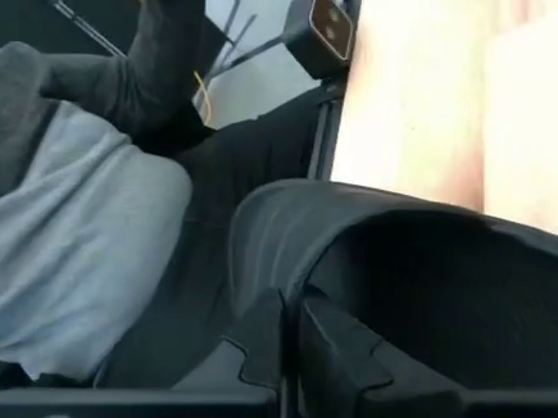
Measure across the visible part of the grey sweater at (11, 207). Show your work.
True span ≈ 46.6 cm
Edges: (0, 358), (23, 45)
Span in the image = √((23 - 0)² + (358 - 45)²) = 314 px
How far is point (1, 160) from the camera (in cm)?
54.4
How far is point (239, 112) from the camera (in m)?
1.94
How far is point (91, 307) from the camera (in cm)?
55.7
